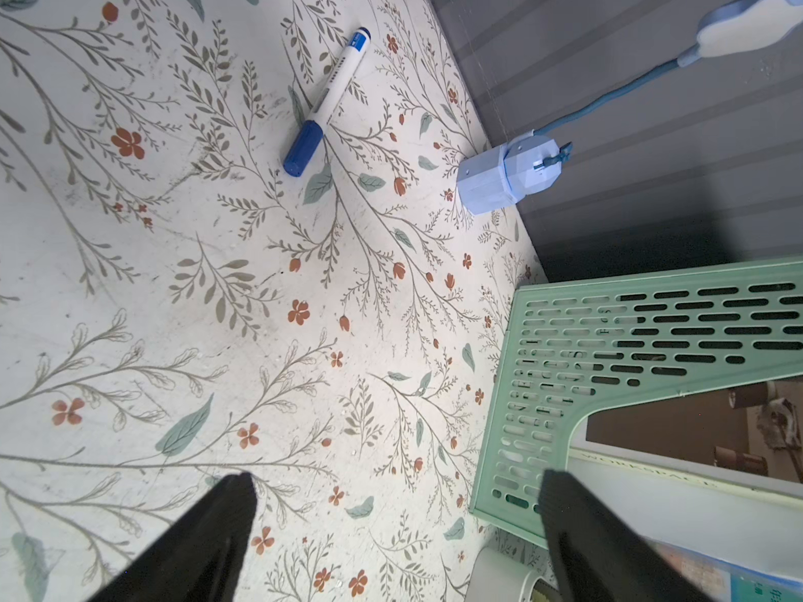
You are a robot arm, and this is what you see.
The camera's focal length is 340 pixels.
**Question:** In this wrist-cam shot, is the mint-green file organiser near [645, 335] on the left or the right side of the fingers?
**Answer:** right

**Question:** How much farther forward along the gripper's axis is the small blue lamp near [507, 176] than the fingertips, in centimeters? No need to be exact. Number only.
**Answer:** 30

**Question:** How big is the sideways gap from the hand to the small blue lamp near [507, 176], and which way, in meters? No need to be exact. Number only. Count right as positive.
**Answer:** +0.12

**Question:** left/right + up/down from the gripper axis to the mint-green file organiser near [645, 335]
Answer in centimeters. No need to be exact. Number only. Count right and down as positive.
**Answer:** (+24, +9)

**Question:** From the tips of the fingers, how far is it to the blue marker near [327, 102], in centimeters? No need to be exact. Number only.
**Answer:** 24

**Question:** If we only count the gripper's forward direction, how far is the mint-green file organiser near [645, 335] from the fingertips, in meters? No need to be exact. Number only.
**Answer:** 0.21

